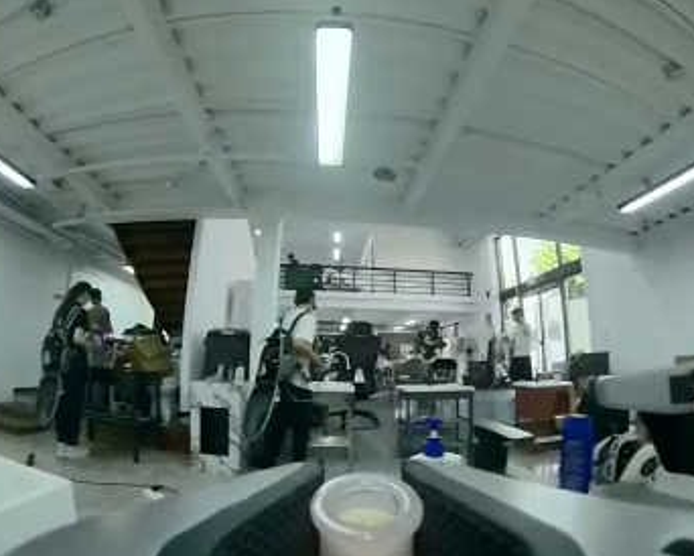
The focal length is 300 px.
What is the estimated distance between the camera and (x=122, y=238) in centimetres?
416.2

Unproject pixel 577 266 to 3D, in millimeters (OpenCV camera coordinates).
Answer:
(4340, -291, 4963)

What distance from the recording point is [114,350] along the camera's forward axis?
3.10 meters

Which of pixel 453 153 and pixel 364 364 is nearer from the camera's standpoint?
pixel 453 153

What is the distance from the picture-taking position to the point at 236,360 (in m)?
3.32

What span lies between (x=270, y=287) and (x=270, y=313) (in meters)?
0.30

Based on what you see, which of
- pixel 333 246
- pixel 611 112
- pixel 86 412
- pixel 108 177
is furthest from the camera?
pixel 333 246

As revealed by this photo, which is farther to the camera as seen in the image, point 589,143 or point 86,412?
point 86,412

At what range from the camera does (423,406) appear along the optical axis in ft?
10.91

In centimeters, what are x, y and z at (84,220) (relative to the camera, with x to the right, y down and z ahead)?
(-362.4, -87.0, 352.5)

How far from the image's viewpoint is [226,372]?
3126 millimetres

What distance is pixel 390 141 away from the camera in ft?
9.02

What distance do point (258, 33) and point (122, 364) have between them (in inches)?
138.65

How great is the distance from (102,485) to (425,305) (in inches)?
196.71

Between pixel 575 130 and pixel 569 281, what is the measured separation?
13.074 ft

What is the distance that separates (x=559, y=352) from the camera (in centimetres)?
513.6

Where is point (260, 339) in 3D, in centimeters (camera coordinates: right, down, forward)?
(-95.6, 67.5, 327.3)

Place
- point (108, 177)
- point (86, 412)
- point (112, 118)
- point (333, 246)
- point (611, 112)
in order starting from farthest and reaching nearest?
1. point (333, 246)
2. point (108, 177)
3. point (86, 412)
4. point (112, 118)
5. point (611, 112)

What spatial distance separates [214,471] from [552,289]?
20.967 feet

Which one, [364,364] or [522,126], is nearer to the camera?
[522,126]

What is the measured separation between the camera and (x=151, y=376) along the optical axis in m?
3.07

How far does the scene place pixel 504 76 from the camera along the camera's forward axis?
6.165ft

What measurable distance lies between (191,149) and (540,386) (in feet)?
15.46
